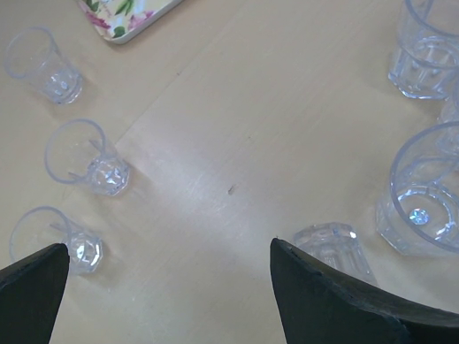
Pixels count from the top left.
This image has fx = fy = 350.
Input: Determine how far the end effector tips are from the flowered tray at (x=118, y=11).
Output: 40.1 cm
